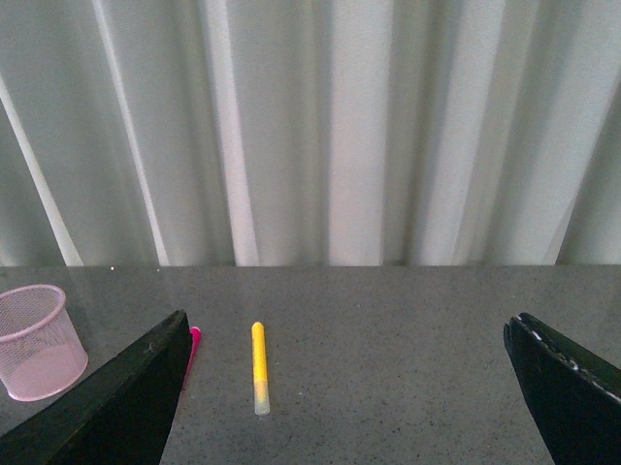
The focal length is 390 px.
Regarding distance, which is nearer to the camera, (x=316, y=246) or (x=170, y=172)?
(x=170, y=172)

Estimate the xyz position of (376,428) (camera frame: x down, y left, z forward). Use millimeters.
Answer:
(193, -66, 387)

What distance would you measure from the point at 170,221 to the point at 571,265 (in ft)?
2.22

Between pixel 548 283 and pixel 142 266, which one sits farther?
pixel 142 266

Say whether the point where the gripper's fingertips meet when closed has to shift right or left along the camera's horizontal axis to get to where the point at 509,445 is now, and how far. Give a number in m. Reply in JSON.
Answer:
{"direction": "right", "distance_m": 0.184}

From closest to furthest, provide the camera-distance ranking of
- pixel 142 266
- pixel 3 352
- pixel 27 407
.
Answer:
pixel 3 352 → pixel 27 407 → pixel 142 266

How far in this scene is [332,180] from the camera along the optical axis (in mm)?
609

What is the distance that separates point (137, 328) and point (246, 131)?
12.28 inches

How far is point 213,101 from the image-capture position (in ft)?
1.81

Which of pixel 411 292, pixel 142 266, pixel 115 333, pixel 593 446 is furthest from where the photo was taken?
pixel 142 266

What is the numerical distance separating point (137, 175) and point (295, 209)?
25.6 cm

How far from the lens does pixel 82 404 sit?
0.216ft

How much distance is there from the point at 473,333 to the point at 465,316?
0.113 feet

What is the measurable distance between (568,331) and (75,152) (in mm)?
751

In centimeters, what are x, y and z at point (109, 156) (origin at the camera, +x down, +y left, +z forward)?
(-13.2, 32.8, 62.4)

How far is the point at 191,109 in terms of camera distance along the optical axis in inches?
23.02

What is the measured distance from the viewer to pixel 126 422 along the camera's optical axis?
0.07 metres

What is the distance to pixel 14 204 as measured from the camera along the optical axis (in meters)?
0.64

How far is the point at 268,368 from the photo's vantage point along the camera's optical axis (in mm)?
457

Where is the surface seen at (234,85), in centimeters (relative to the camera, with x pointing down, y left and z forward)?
(-20.1, 10.1, 51.1)

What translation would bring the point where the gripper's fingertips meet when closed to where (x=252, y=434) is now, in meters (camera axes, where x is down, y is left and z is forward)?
(0.174, 0.066, 0.282)

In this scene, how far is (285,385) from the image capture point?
0.43 m

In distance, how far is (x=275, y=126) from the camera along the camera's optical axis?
568 millimetres

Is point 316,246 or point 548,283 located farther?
point 316,246

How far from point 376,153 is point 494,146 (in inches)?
7.61

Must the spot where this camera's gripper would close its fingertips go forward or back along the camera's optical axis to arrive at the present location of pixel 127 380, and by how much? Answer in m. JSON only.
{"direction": "back", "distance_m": 0.028}

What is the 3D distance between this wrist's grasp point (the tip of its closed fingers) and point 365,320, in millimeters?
446
